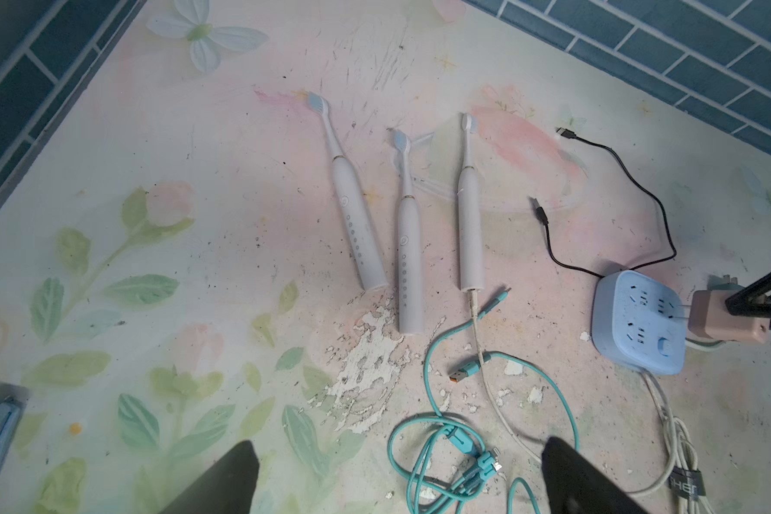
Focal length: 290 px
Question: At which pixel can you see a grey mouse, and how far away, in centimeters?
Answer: I can't find the grey mouse in this picture.

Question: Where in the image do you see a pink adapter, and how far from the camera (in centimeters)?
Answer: 721,322, 25.8 cm

